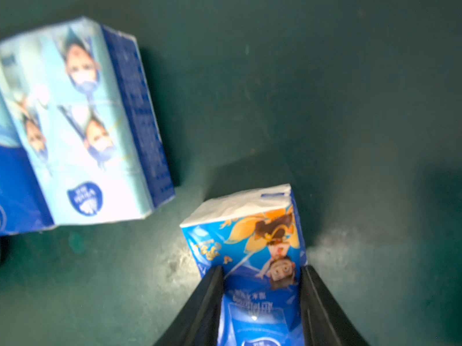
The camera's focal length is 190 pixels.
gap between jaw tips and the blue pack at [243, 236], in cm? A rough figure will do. approx 3 centimeters
